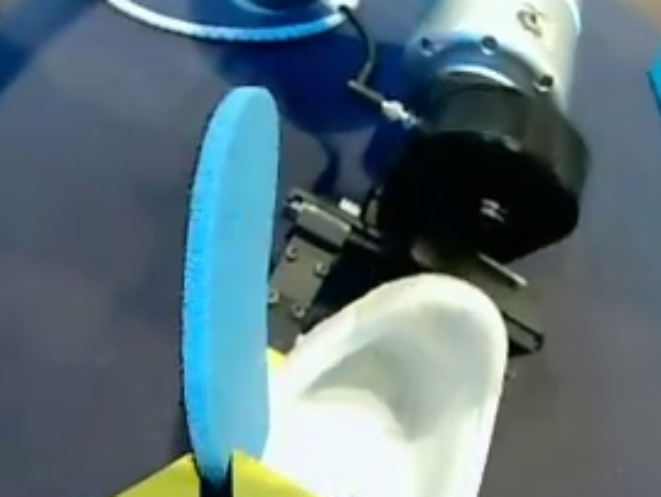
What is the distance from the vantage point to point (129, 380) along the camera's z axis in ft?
0.756

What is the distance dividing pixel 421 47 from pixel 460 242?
105mm

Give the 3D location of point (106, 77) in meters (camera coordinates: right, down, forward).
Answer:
(-0.154, -0.124, 0.329)

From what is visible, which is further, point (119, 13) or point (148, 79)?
point (119, 13)

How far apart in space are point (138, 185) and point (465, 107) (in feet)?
0.644

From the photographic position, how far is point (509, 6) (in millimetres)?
235

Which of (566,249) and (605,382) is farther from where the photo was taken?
(566,249)

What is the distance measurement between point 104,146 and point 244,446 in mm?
242

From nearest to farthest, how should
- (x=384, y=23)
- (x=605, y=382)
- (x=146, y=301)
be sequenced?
(x=146, y=301) < (x=605, y=382) < (x=384, y=23)

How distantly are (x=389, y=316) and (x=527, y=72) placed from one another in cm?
15.1

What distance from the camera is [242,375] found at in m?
0.119

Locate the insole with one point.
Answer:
[227, 252]

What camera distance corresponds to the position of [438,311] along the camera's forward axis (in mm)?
154

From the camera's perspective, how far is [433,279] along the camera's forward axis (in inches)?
6.07

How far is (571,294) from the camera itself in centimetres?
32.1

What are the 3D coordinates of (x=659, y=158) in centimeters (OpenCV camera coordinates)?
(33.5, -8.9, 43.8)

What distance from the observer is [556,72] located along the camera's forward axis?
0.237 m

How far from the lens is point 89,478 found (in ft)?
0.661
